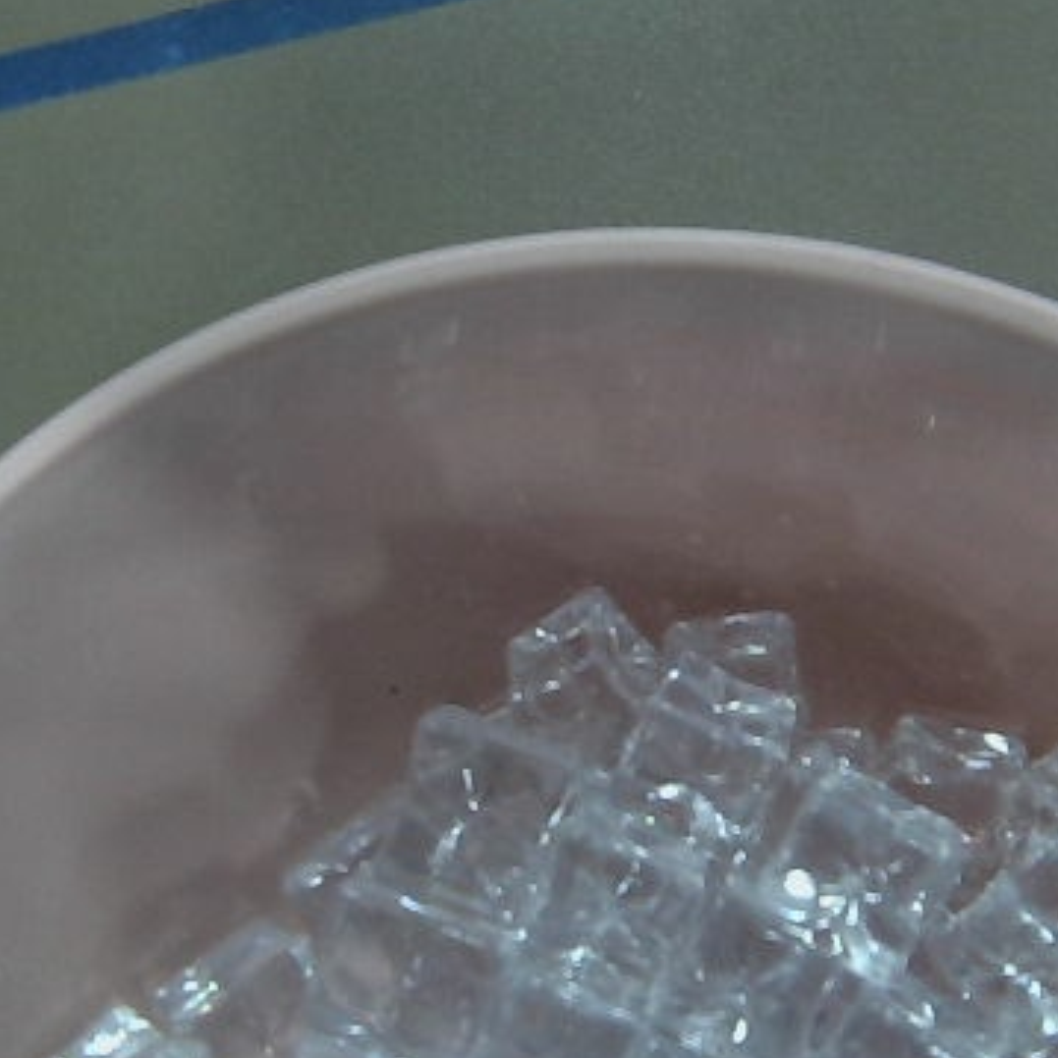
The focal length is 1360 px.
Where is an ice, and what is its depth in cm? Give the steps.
Pixel: (582, 670)
Opposite edges: (542, 735), (615, 607)
Span in pixels = √((615 − 542)² + (735 − 607)²) = 147 px
Real span ≈ 2.1 cm
Distance = focal length × real span ÷ span in pixels = 1360 × 2.1 ÷ 147 = 19.4 cm
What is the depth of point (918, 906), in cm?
17.0
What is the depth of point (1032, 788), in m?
0.178
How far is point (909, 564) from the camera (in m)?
0.176
